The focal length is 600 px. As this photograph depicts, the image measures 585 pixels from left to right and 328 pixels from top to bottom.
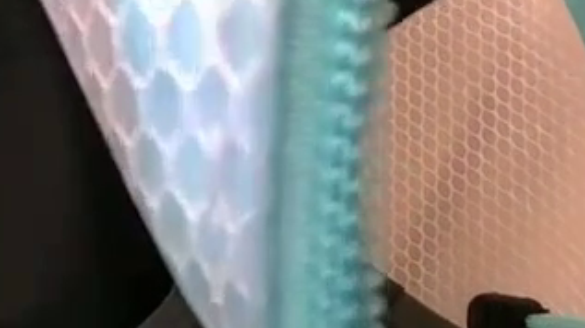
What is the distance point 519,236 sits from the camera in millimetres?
168

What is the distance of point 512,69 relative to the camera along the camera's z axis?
0.545 feet

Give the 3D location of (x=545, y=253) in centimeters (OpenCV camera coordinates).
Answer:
(6.6, 2.3, 16.9)

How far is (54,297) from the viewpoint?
0.127 metres

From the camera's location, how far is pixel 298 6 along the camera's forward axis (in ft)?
0.207

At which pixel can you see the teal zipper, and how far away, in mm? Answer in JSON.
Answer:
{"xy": [331, 170], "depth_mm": 63}

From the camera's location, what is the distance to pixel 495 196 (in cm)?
16.7

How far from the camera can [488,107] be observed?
165mm

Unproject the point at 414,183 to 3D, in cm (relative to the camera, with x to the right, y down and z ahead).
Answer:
(3.1, 0.5, 16.1)

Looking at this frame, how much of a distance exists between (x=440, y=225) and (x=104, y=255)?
86mm

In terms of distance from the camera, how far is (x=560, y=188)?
0.170m

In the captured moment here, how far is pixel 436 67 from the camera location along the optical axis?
0.162 meters

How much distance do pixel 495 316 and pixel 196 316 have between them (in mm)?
113
